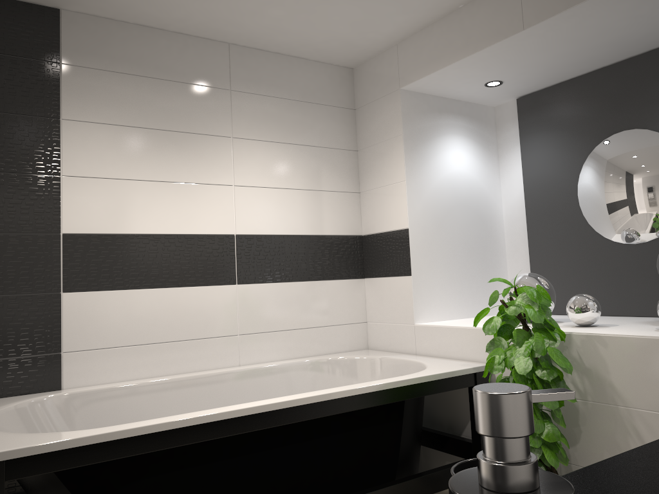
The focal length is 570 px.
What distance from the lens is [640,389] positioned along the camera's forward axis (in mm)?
2208

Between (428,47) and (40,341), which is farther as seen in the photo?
(428,47)

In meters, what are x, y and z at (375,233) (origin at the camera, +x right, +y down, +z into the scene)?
(0.29, 0.03, 3.60)

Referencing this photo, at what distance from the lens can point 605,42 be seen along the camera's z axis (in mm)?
2872

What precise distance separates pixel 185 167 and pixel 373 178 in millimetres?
1186

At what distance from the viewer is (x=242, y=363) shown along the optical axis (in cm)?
316

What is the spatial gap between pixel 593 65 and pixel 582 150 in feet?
1.57

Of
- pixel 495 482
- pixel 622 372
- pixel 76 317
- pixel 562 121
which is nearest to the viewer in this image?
pixel 495 482

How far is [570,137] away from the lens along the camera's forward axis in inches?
133

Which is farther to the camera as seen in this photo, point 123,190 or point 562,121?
point 562,121

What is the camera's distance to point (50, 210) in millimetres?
2703

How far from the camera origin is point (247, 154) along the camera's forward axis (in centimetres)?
331

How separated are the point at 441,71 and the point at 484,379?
1660 millimetres

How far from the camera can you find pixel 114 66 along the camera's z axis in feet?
9.65

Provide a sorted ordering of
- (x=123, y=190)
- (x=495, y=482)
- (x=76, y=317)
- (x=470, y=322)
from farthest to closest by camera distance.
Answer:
1. (x=470, y=322)
2. (x=123, y=190)
3. (x=76, y=317)
4. (x=495, y=482)

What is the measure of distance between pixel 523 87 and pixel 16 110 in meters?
2.80

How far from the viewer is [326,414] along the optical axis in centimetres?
227

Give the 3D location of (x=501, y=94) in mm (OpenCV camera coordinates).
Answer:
(1095, -849, 3629)

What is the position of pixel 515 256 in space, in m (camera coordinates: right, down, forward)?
(1.21, 0.19, 3.73)

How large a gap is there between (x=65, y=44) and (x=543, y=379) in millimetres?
2680

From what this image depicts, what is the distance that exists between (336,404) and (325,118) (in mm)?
1952

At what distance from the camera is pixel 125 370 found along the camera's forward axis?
281cm

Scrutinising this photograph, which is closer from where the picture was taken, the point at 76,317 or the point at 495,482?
the point at 495,482
